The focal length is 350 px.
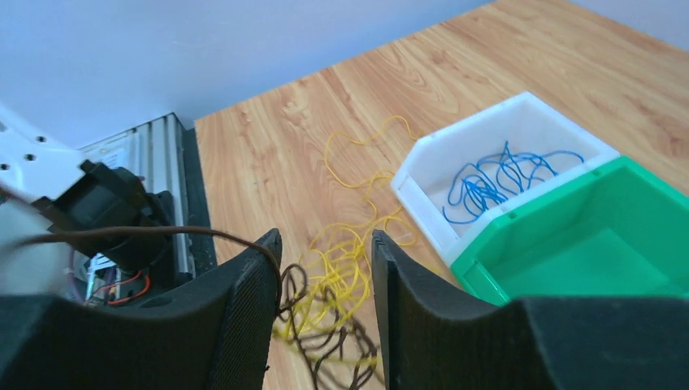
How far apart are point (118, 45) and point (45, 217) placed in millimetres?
355

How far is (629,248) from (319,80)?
1.637 feet

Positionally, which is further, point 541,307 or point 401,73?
point 401,73

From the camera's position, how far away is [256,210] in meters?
0.462

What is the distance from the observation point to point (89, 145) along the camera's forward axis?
2.077 feet

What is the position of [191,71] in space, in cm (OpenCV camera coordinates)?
(-26.3, -21.2, 61.0)

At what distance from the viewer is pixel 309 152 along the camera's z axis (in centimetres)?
51.3

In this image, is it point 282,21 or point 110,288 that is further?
point 282,21

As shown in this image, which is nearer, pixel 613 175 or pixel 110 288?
pixel 613 175

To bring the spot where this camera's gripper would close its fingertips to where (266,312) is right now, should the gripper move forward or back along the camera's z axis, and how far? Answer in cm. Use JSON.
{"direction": "back", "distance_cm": 2.9}

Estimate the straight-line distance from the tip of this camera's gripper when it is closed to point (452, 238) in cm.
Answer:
21.6

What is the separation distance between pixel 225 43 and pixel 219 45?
0.033 feet

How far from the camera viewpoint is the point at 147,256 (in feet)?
1.348

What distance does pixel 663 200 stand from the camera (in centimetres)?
28.6

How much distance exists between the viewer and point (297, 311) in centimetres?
36.4

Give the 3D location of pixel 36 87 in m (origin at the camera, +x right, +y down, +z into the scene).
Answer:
(-0.479, -0.166, 0.544)

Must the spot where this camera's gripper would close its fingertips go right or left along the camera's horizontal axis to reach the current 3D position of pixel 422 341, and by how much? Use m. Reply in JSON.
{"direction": "right", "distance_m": 0.021}

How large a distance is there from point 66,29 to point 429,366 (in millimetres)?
672

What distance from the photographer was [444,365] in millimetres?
56

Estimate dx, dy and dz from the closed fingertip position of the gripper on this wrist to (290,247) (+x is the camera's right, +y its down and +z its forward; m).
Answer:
(-0.054, 0.045, 0.267)

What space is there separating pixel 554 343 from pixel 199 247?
486 mm

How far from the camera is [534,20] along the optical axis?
610mm

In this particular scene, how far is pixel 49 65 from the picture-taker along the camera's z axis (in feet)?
1.744

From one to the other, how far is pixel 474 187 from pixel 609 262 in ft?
0.466

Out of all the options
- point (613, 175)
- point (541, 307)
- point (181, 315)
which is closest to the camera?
point (541, 307)

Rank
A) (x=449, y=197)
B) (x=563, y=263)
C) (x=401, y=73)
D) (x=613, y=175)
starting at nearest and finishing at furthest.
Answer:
(x=613, y=175) < (x=563, y=263) < (x=449, y=197) < (x=401, y=73)

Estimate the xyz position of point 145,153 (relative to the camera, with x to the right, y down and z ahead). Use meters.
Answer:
(-0.331, -0.067, 0.587)
